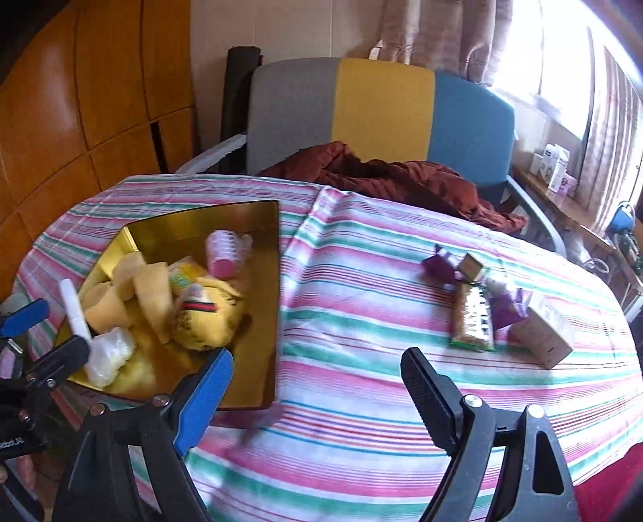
viewer distance to the tray at pixel (265, 281) - 29.3 centimetres.
